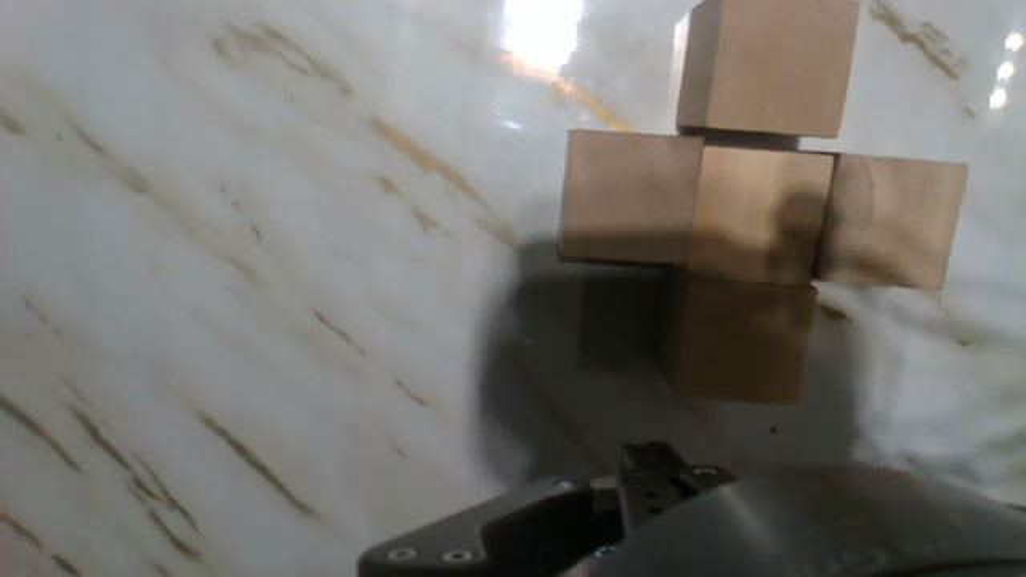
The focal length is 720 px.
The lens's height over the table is 38.8 cm.
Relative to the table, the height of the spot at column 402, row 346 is 0.0 cm.
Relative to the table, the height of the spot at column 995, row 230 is 0.0 cm.
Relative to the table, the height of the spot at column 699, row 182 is 6.0 cm.
